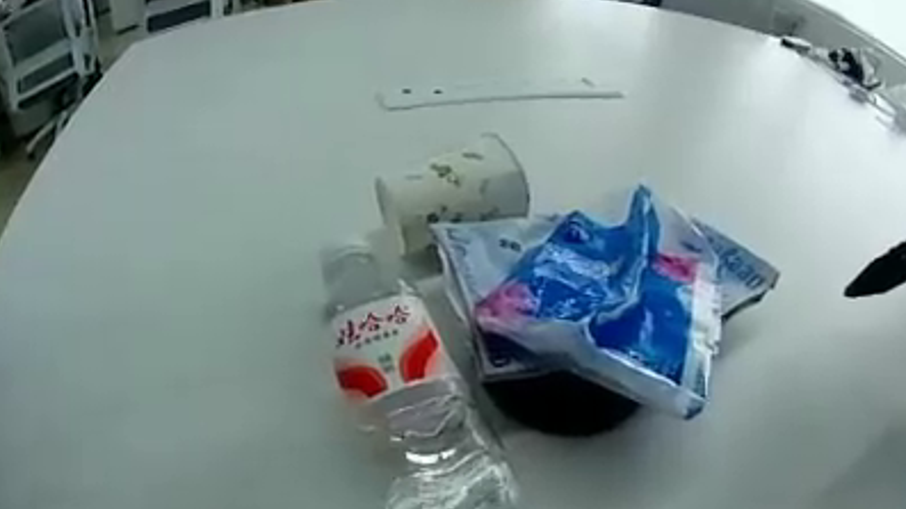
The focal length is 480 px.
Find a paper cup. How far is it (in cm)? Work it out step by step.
Position in the image: (475, 181)
Opposite edges: (384, 216), (520, 169)
Apparent size = sqrt((520 - 384)**2 + (216 - 169)**2) = 144 px
Physical size ~ 8.6 cm
Distance from the camera = focal length * physical size / apparent size = 480 * 8.6 / 144 = 28.7 cm
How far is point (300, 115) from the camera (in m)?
0.416
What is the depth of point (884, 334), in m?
0.342
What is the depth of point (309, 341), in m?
0.254
